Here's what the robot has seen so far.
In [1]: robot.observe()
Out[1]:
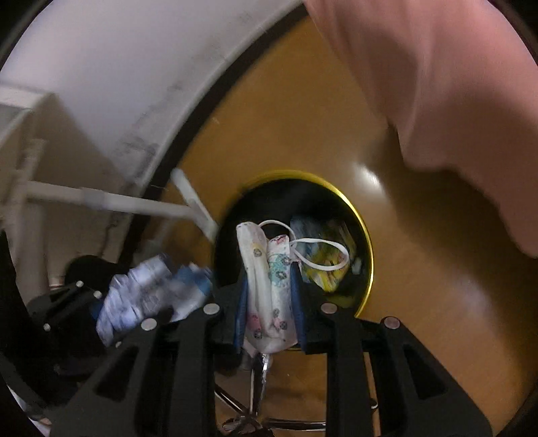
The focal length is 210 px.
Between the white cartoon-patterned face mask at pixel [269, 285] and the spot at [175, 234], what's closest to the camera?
the white cartoon-patterned face mask at pixel [269, 285]
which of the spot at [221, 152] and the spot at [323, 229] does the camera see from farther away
the spot at [221, 152]
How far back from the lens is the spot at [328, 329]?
3.1 inches
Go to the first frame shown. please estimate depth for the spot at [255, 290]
4.5 inches
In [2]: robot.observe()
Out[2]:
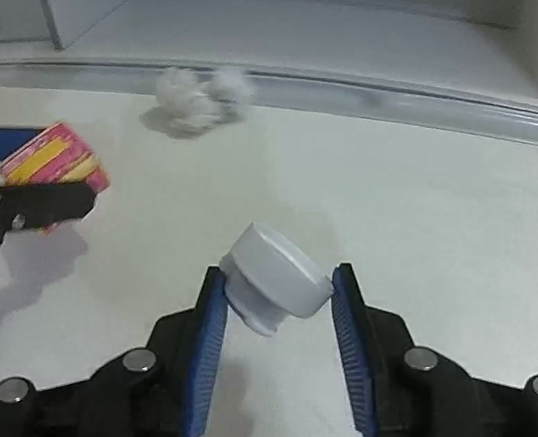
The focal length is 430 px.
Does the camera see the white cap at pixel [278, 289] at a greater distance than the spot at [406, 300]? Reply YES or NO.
NO
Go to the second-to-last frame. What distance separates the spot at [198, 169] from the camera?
29.2 inches
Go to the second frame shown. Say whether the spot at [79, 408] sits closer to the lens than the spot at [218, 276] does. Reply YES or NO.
YES
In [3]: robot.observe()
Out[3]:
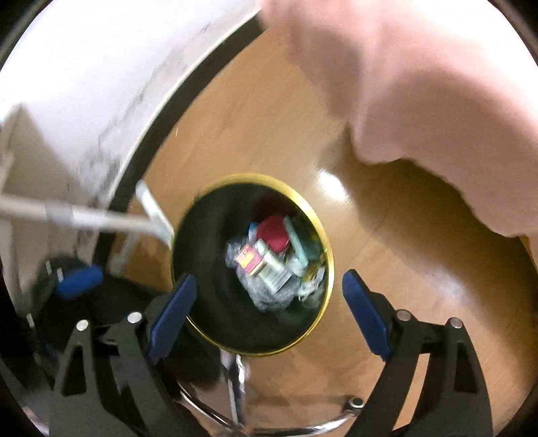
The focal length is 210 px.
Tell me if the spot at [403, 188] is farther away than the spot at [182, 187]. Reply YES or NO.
NO
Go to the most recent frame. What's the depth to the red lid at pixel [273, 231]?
16.2 inches
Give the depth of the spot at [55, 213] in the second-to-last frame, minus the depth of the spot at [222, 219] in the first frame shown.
-5.4 inches
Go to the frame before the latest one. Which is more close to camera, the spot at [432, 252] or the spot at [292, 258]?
the spot at [292, 258]
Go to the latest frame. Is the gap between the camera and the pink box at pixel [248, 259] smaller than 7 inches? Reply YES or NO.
NO
